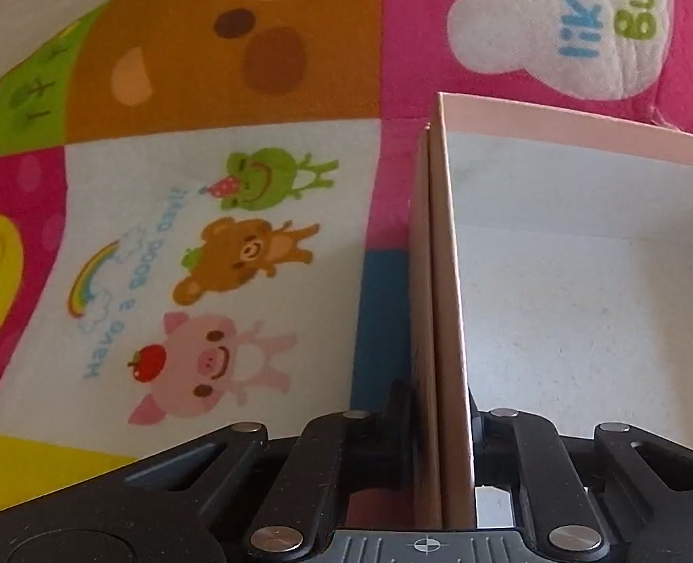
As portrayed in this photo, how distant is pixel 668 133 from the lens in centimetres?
15.8

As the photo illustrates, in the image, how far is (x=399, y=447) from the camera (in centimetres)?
9.6

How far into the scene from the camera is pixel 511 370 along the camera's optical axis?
0.17 meters

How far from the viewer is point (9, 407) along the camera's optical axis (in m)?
0.20

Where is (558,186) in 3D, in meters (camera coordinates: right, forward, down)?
(0.081, 0.180, -0.037)

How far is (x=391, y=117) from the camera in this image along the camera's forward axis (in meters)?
0.27

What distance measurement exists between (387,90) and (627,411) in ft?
0.65

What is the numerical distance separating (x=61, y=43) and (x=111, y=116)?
9.5 centimetres

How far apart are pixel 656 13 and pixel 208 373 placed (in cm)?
28.9

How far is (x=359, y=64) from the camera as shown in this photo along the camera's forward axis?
0.823 feet

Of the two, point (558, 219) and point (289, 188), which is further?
point (289, 188)

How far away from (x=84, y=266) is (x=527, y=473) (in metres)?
0.26

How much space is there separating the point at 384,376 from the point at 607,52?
210 millimetres

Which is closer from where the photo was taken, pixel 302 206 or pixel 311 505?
pixel 311 505

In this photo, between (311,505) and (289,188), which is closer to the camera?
(311,505)

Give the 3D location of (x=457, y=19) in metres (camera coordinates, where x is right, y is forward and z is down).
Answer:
(0.054, 0.235, -0.137)

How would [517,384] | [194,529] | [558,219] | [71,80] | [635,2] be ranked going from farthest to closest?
[71,80] → [635,2] → [558,219] → [517,384] → [194,529]

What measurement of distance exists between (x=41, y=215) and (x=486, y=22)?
29.2 cm

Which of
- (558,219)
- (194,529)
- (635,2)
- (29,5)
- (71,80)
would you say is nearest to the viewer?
(194,529)

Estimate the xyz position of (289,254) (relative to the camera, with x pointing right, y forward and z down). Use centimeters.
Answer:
(-2.6, 22.4, -1.2)

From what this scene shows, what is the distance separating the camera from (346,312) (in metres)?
0.20

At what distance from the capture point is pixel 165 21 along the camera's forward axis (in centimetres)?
25.7

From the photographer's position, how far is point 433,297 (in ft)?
0.40
